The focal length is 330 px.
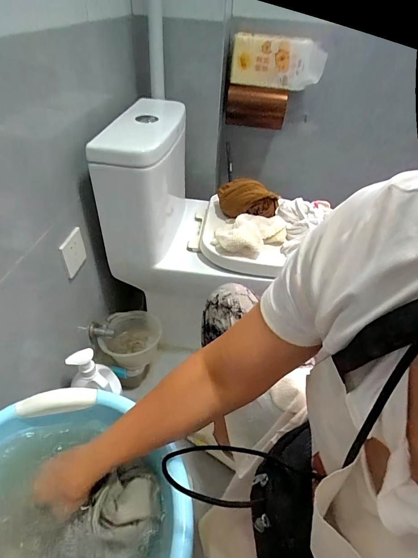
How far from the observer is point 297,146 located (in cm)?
134.4

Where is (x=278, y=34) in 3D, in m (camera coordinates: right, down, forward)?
(0.222, -0.781, 1.041)

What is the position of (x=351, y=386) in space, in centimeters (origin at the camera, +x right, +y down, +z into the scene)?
(11.3, 8.5, 25.9)

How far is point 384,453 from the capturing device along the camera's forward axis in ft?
0.762

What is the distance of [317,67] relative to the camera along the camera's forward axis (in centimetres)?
107.0

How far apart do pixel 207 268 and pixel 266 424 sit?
0.413 meters

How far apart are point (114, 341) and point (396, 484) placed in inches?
33.75

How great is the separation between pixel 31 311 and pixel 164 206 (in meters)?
0.493

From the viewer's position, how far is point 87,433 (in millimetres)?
514

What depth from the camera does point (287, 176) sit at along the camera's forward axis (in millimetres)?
1476

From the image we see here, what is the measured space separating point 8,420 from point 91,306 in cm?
41.1

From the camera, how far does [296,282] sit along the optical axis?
289 millimetres

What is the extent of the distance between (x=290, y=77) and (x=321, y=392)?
107.6cm

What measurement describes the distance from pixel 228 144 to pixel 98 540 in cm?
120.5

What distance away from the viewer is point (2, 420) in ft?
1.555

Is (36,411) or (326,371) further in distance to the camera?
(36,411)

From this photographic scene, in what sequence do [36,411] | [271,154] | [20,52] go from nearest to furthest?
[36,411]
[20,52]
[271,154]

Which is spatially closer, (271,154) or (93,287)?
(93,287)

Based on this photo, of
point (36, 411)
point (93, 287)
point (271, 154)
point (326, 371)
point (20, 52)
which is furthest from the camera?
point (271, 154)

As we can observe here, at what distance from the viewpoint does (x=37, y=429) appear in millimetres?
501

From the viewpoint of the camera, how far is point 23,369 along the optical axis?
760 mm

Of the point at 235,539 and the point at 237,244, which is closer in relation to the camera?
the point at 235,539

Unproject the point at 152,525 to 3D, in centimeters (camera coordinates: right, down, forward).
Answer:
(-7.1, 30.9, 40.8)
